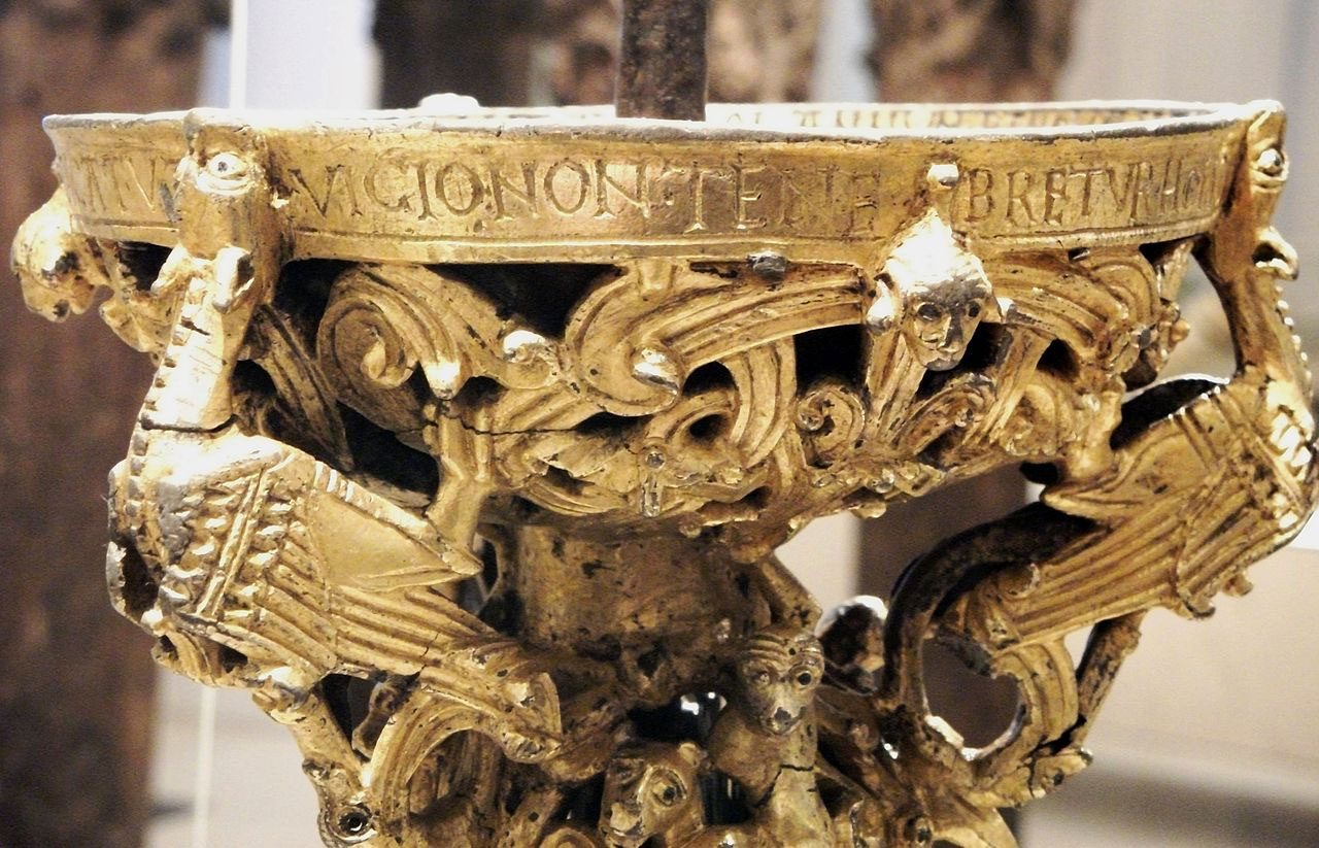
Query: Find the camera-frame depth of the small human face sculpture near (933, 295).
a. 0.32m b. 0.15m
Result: a
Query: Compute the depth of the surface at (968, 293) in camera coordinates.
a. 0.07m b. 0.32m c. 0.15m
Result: b
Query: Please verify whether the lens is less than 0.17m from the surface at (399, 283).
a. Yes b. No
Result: b
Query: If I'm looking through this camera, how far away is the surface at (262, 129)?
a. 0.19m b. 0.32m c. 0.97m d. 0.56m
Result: b
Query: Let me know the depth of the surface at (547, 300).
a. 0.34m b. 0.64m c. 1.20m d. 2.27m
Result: a
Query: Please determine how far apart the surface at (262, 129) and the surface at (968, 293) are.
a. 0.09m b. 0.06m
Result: a
